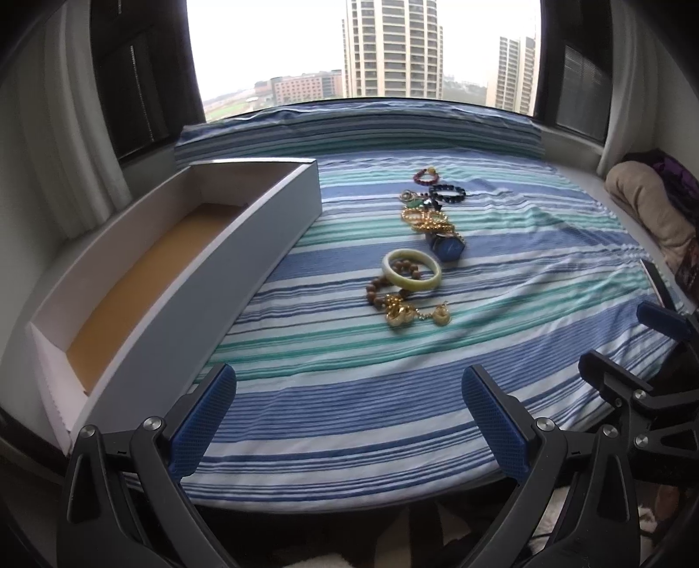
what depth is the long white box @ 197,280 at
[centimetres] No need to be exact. Around 23 centimetres.
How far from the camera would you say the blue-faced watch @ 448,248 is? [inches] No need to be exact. Around 14 inches.
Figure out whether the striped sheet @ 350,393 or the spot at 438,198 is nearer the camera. The striped sheet @ 350,393.
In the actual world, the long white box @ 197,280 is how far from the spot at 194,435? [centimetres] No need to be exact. Around 20 centimetres.
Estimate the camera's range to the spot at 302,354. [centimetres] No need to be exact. Around 28 centimetres.
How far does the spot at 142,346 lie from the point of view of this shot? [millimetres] Around 180 millimetres.
